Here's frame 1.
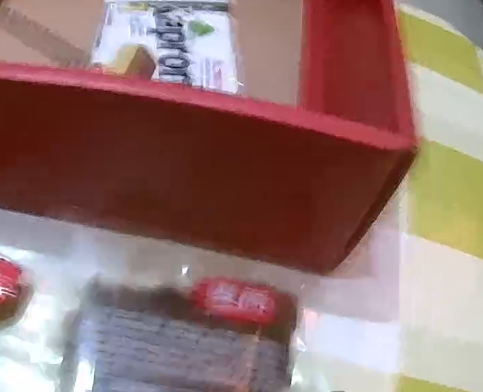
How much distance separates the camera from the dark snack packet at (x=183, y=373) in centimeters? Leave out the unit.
14.5
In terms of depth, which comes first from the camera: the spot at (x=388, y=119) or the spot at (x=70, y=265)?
spot at (x=388, y=119)
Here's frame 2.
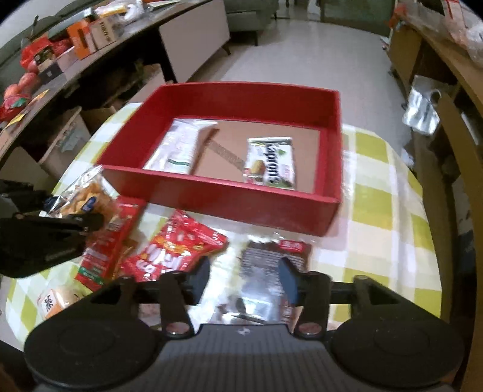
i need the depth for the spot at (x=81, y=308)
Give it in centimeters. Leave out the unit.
5.4
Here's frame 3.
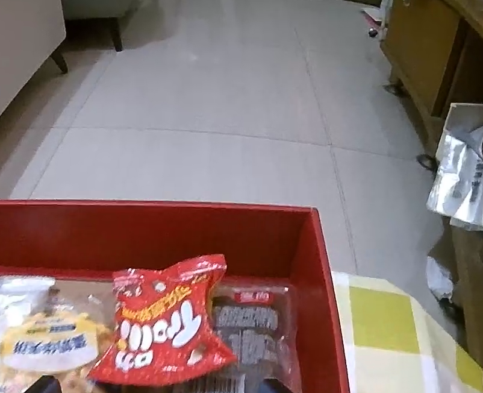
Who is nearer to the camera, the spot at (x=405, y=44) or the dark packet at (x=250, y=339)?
dark packet at (x=250, y=339)
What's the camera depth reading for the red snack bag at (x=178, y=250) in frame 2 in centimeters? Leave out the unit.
21.9
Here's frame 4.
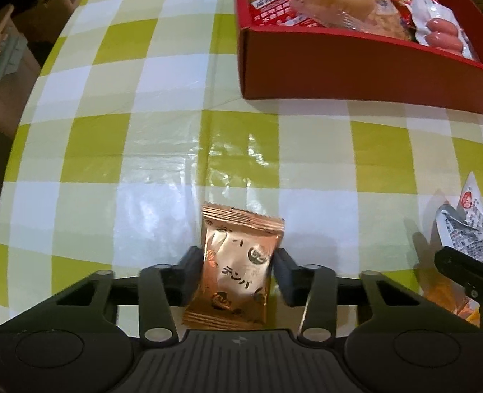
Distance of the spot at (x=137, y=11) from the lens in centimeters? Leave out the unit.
21.3
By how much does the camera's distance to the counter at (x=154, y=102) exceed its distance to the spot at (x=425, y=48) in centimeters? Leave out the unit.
6.3
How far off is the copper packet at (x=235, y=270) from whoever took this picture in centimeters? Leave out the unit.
14.4
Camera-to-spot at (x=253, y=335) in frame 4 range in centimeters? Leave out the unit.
6.1
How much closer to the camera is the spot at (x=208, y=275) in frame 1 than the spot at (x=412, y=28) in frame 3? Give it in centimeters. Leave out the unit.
82.1
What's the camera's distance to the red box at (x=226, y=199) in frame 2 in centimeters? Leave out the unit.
21.3
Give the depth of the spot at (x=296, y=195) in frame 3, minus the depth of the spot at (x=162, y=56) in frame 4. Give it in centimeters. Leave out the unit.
64.3
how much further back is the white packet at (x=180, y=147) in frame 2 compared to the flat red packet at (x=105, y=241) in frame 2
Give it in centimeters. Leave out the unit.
5.2
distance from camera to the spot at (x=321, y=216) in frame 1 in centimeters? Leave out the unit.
14.3
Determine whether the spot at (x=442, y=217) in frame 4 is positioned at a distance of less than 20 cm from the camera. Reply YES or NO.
YES
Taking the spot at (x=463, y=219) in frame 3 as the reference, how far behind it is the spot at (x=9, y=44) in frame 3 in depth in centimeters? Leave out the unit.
19.0
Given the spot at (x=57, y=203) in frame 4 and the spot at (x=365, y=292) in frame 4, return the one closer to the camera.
spot at (x=365, y=292) in frame 4
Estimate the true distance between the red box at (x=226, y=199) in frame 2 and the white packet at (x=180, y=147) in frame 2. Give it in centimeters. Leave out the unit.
12.4
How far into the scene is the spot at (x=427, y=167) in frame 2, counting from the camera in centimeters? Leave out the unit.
41.7
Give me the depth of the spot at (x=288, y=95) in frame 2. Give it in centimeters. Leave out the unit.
28.7
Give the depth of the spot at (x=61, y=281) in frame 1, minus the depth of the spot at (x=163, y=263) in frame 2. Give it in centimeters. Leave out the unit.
-6.0
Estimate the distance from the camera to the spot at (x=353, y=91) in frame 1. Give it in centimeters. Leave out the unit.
17.2
